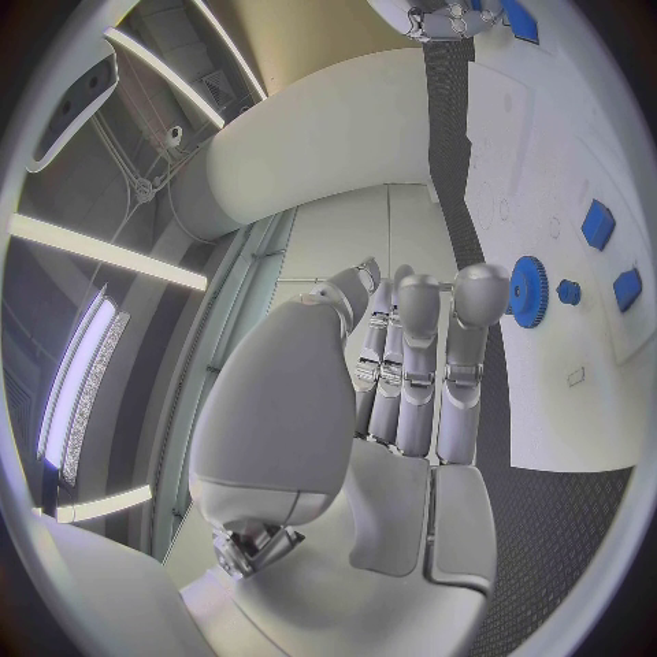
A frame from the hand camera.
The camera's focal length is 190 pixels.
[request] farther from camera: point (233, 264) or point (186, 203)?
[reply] point (233, 264)
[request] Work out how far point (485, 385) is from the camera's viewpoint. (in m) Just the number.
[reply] 0.25
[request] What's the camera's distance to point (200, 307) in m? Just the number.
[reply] 1.30
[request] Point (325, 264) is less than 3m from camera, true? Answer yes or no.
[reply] Yes
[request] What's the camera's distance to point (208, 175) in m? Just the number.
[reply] 1.09
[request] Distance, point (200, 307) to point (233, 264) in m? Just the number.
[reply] 0.60
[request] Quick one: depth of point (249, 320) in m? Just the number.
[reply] 1.61
